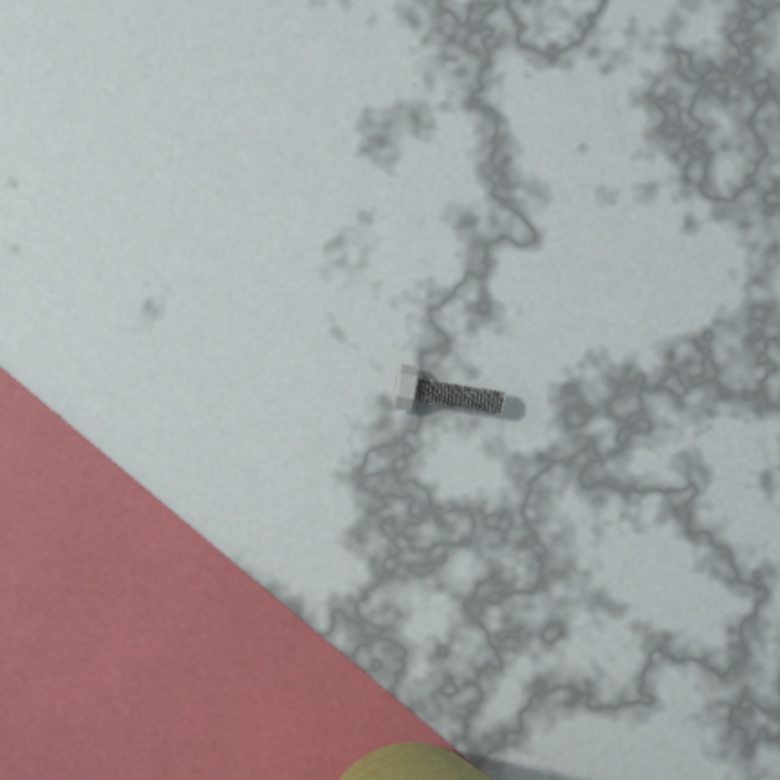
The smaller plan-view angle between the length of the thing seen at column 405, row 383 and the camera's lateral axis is 9 degrees.
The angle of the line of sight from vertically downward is 5 degrees.
